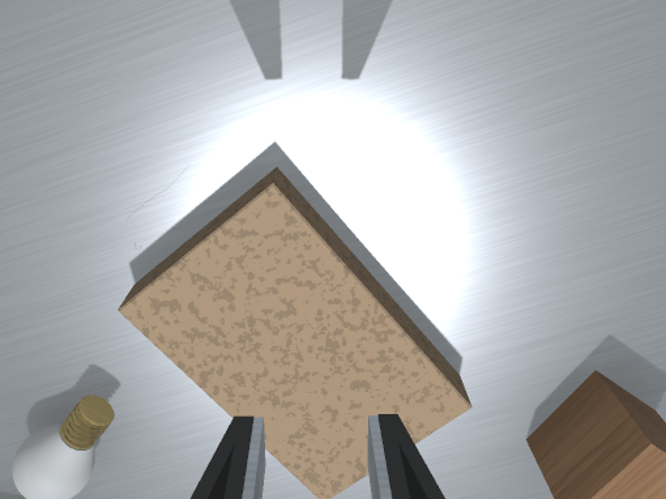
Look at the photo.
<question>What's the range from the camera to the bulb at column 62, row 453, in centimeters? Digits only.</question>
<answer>25.9</answer>
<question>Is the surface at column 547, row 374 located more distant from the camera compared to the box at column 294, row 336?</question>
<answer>yes</answer>
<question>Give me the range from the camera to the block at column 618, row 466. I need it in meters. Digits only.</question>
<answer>0.243</answer>
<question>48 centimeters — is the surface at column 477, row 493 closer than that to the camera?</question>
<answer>yes</answer>
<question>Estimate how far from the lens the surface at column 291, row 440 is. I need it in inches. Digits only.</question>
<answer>10.3</answer>
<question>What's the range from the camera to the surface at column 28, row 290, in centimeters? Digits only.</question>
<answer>26.0</answer>
